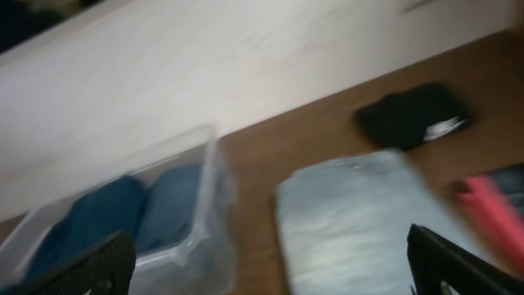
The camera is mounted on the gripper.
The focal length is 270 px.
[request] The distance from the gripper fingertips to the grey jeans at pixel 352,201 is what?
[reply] 11.6 inches
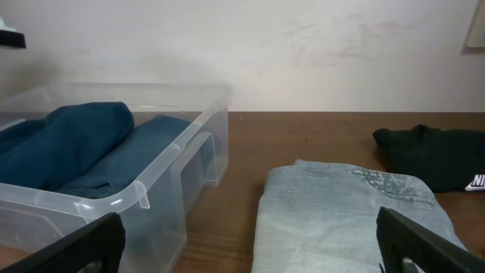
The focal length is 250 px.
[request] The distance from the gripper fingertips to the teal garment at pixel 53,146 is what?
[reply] 14.2 inches
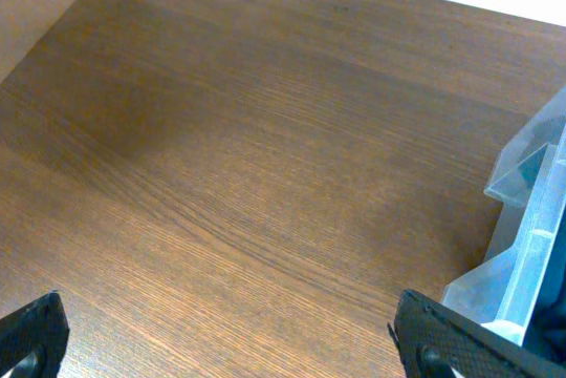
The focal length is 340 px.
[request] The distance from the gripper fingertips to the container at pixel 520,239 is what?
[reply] 7.7 inches
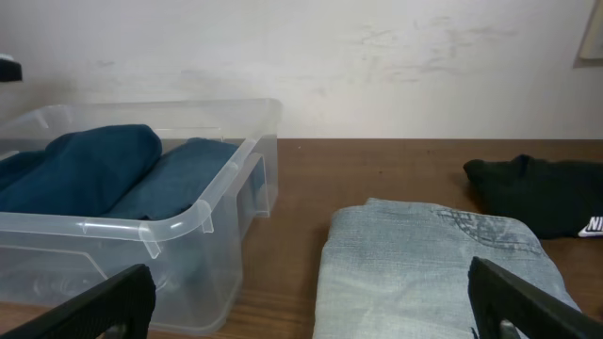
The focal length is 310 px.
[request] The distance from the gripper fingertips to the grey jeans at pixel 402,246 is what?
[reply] 8.0 inches
